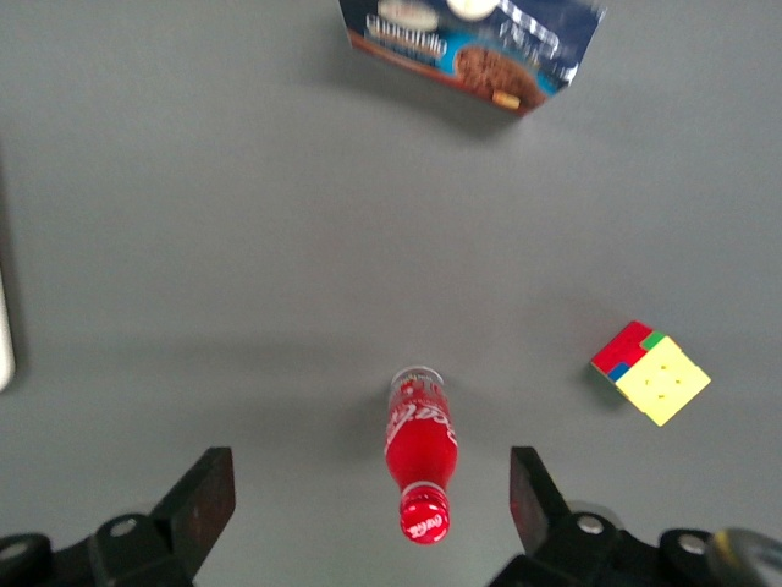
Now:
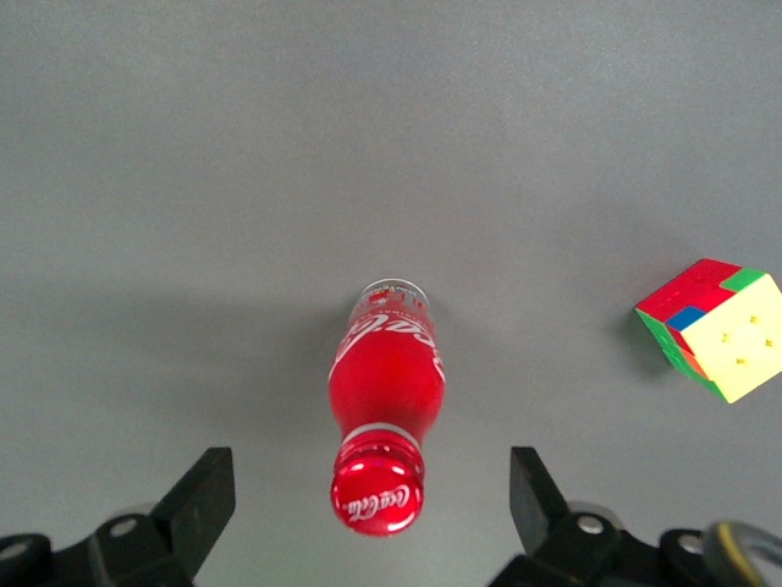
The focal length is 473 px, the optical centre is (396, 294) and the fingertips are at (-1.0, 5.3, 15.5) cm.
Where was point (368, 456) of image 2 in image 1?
[417, 502]
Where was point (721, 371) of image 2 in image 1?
[649, 405]
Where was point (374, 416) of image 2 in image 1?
[416, 477]
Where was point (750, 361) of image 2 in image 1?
[668, 395]
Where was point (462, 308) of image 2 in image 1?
[466, 378]
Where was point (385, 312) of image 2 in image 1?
[413, 402]
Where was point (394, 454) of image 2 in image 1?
[430, 499]
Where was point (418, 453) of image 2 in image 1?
[444, 495]
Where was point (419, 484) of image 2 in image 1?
[446, 513]
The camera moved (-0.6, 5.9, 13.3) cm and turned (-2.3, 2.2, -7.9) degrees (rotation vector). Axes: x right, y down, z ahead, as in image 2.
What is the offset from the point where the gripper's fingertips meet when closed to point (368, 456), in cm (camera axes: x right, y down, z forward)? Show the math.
Same point in image 1: (417, 502)
Lens distortion: small
Corrected for the turn = (417, 502) rotated by (2.3, -2.2, 7.9) degrees = (372, 479)
Parallax in y = 479 - 456 = 23 px
Pixels from centre = 479 - 294 = 185 px
Depth = (focal length * move down - pixels from centre * move ahead) / parallax = (473 * 5.9 - 185 * 13.3) / 23 = (2790.7 - 2460.5) / 23 = 330.2 / 23 = 14.4 cm
Right of the camera = (x - centre x) * depth / focal length = (368 - 396) * 14.4 / 473 = -0.9 cm
Down from the camera = (y - centre y) * depth / focal length = (456 - 294) * 14.4 / 473 = 4.9 cm
Offset = (right, down, depth) - fingertips = (-0.9, 4.9, 14.4) - (-1.0, 5.3, 15.5) = (0.1, -0.4, -1.1) cm
Between the fingers? yes
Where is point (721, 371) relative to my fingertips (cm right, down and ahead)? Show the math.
Same point in image 1: (649, 405)
Lens distortion: small
Corrected for the turn = (649, 405) rotated by (2.3, -2.2, 7.9) degrees = (608, 415)
Parallax in x = 608 - 721 = -113 px
Pixels from centre = 608 - 396 = 212 px
Depth = (focal length * move right - pixels from centre * move ahead) / parallax = (473 * (-0.6) - 212 * 13.3) / (-113) = (-283.8 - 2819.6) / (-113) = -3103.4 / (-113) = 27.5 cm
Right of the camera ~ 19.2 cm
Down from the camera ~ 4.5 cm
Offset = (right, down, depth) - fingertips = (19.2, 4.5, 27.5) - (-1.0, 5.3, 15.5) = (20.2, -0.8, 12.0) cm
Between the fingers? no
